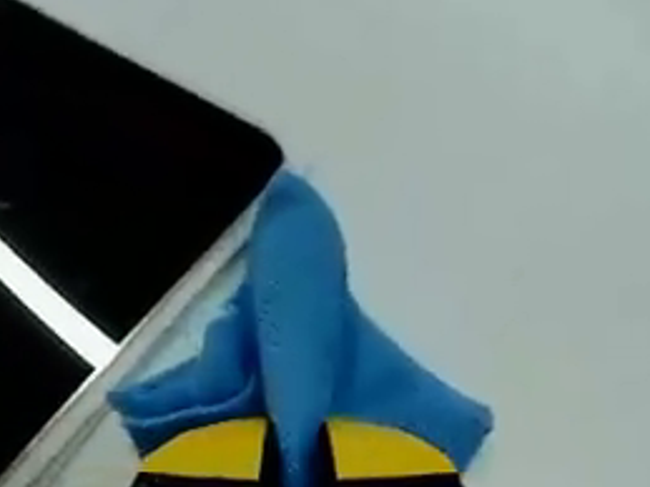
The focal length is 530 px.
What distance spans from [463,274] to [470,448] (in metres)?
0.058

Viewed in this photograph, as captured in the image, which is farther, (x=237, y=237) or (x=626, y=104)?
(x=626, y=104)

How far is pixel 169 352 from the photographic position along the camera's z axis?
0.131m

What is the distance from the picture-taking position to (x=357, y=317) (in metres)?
0.124

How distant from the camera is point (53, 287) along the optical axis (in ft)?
0.435

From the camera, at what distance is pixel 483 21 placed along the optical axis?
0.261 metres

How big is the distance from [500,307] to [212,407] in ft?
0.309

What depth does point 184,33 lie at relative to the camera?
0.694ft

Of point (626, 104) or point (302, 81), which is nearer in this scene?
point (302, 81)

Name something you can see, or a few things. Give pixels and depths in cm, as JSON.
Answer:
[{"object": "round white table", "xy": [643, 224], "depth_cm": 19.4}, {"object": "blue cleaning cloth", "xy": [297, 337], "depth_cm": 11.3}]

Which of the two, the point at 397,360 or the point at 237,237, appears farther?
the point at 237,237

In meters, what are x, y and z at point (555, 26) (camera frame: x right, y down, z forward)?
(0.141, -0.124, 0.276)

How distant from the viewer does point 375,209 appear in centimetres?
17.3

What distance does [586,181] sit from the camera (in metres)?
0.201

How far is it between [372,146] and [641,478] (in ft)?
0.489

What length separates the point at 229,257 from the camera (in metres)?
0.149

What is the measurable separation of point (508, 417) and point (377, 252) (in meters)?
0.065

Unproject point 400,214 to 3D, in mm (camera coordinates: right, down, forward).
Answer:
(25, -9, 174)
